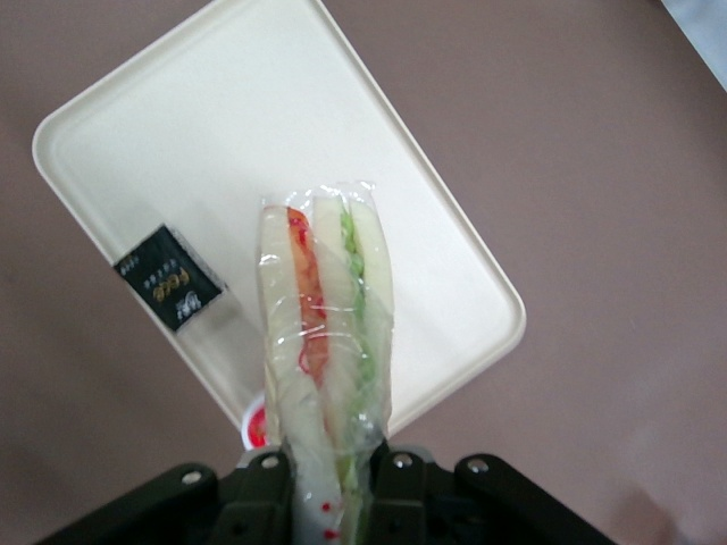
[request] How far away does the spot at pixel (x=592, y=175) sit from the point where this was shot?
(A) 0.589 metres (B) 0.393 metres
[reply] (B) 0.393 metres
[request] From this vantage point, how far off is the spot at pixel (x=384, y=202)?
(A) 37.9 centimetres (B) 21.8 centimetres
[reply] (A) 37.9 centimetres
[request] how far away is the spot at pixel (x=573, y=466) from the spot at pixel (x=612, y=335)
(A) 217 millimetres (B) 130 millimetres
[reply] (B) 130 millimetres
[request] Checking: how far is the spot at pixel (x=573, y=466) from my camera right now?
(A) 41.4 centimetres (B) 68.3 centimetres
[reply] (A) 41.4 centimetres
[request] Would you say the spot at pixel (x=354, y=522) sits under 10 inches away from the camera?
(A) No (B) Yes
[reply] (B) Yes
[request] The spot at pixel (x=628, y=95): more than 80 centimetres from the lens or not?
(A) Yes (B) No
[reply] (B) No
